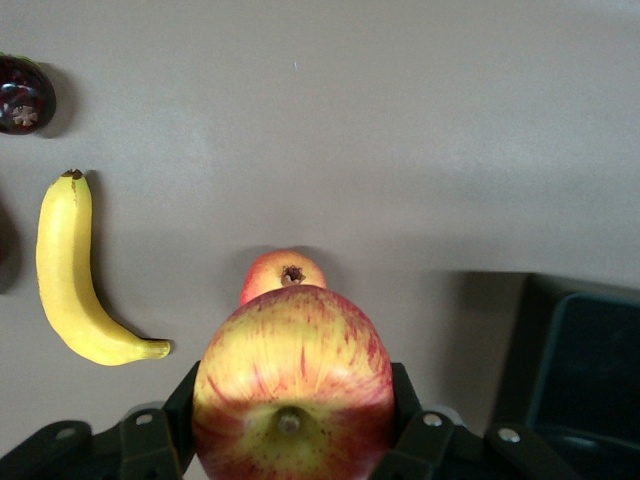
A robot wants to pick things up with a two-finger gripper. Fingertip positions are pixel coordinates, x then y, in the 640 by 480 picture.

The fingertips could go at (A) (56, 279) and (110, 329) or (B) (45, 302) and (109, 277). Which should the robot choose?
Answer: B

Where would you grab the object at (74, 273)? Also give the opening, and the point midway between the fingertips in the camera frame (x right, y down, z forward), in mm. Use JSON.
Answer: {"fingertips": [[35, 277], [113, 259]], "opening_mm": 77, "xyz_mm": [-237, 23, 366]}

